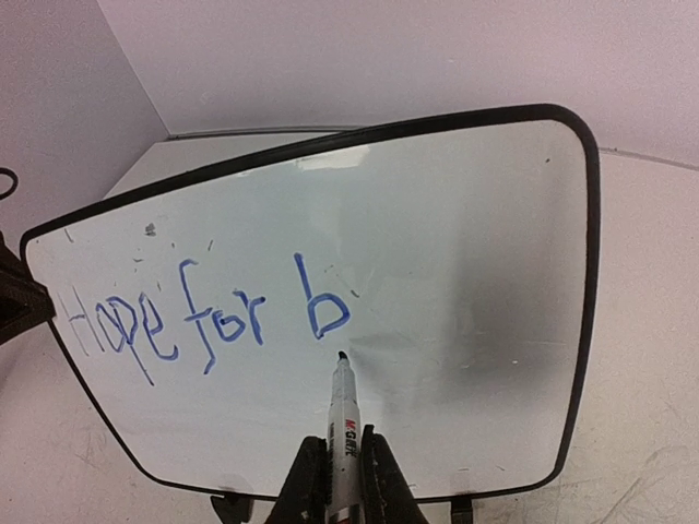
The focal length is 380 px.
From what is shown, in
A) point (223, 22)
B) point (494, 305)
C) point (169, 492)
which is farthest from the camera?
point (223, 22)

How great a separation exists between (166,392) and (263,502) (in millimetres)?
125

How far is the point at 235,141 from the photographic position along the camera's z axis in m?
0.603

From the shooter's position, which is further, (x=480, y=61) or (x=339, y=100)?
(x=339, y=100)

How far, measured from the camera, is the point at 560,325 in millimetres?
130

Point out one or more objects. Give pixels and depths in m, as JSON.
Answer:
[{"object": "white marker", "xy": [343, 420], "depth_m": 0.099}, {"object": "board", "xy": [470, 240], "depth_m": 0.127}]

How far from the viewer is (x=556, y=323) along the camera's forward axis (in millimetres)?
131

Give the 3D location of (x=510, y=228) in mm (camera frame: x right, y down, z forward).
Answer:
(59, -12, 123)

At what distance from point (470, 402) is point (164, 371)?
0.151m

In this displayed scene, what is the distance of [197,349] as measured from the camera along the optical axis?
0.544ft

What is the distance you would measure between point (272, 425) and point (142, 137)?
0.772 m

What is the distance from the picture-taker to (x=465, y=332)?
14.1cm

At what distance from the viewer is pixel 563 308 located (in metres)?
0.128

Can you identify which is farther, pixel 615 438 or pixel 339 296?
pixel 615 438

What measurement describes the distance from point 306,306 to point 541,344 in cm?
9.7

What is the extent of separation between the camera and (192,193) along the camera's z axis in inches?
5.35

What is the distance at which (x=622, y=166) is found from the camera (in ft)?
1.184

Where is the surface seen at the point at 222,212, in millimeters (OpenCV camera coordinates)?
(-45, -19, 137)
